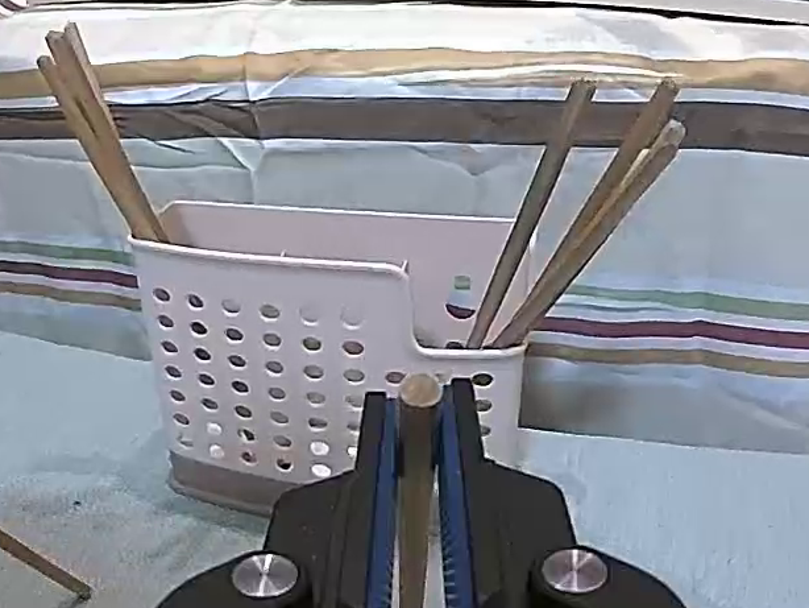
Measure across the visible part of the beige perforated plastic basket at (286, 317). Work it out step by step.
Actual span ≈ 15.3 cm
Opposite edges: (156, 364), (468, 327)
Span in pixels = √((468 − 156)² + (364 − 327)²) = 314 px
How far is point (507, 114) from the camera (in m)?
0.504
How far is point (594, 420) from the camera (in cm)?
54.6
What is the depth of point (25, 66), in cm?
61.5
